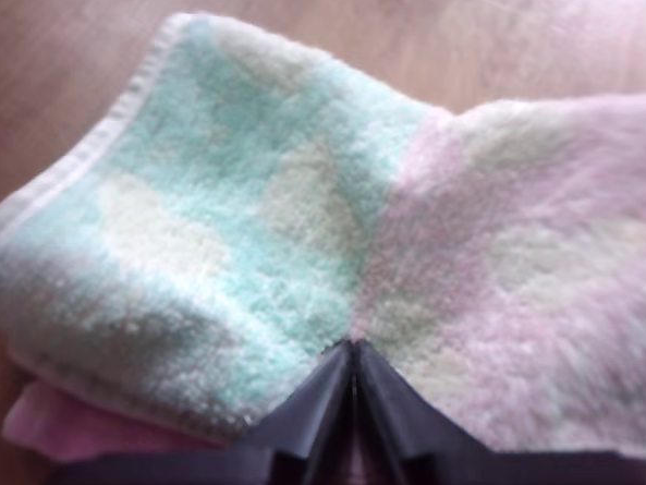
> the camera and the spot at pixel x=580, y=229 less than 0.07 m apart? Answer in JSON.
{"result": false}
> Work out how far the spot at pixel x=44, y=177 is from the camera's viewpoint. In m, please. No need to be exact. Answer in JSON.
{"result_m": 0.13}
> What depth would a depth sensor at the camera report for the spot at pixel x=600, y=365, in m? No need to be exact. Answer in JSON.
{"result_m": 0.14}
> What distance separates the spot at pixel x=183, y=89 from the camera, in m? No need to be exact. Answer in JSON.
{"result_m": 0.15}
